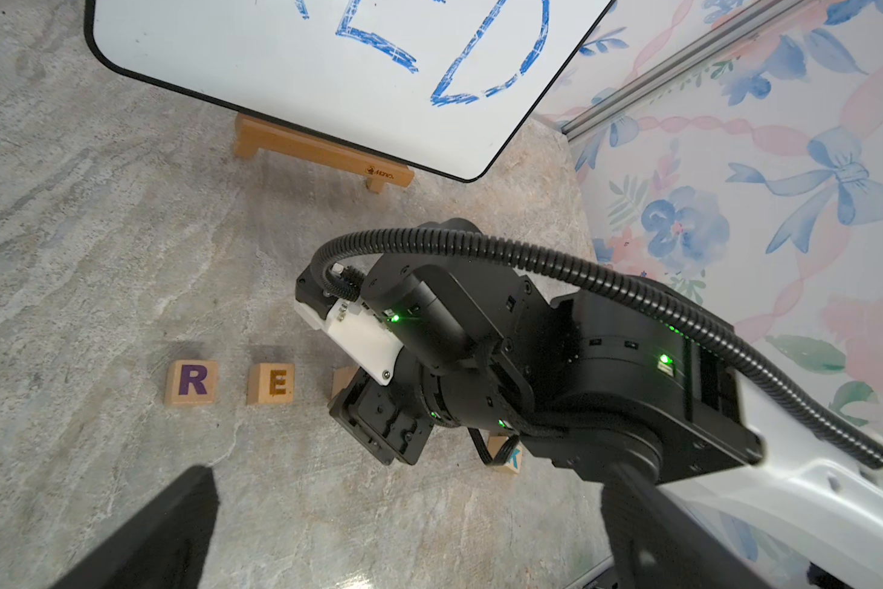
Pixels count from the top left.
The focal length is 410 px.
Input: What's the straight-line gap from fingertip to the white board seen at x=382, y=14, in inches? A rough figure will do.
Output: approx 14 in
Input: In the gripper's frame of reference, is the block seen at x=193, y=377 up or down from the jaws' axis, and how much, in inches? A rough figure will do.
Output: The up/down offset of the block seen at x=193, y=377 from the tool axis, in the end effector's frame, is 5 in down.
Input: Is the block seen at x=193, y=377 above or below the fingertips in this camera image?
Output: In the camera image, the block seen at x=193, y=377 is above the fingertips.
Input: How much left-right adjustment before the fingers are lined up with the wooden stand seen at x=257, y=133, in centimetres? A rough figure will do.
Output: 14 cm to the left, roughly.
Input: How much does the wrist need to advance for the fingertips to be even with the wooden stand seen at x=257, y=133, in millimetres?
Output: About 308 mm, forward only.
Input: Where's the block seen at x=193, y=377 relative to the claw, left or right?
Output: Left, as far as I can tell.
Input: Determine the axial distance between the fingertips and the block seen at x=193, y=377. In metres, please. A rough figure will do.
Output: Approximately 0.17 m.
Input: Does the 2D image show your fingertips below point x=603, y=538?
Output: No.
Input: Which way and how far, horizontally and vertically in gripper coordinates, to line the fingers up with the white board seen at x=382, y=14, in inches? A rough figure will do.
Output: Go 1 in to the left and 4 in up.
